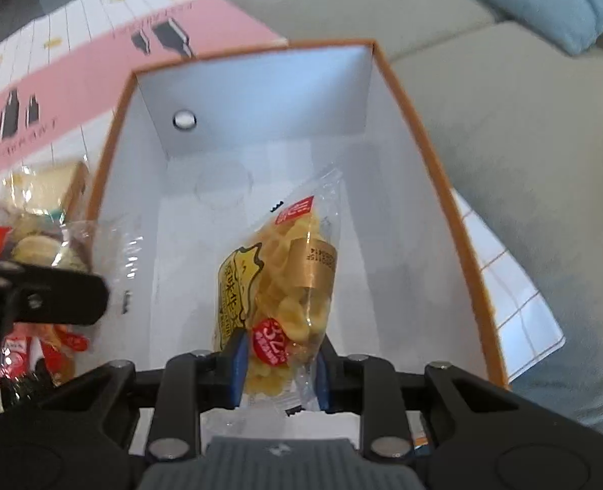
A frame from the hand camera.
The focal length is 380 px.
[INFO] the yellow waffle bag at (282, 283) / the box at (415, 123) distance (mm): 157
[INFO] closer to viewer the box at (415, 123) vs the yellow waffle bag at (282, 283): yellow waffle bag
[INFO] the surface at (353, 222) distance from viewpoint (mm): 324
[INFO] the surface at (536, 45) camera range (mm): 467
